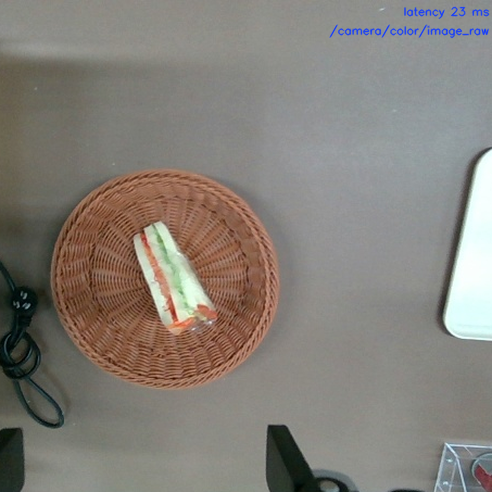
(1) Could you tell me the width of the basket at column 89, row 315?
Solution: ~29.3 cm.
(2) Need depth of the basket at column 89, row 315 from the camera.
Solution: ~58.4 cm.
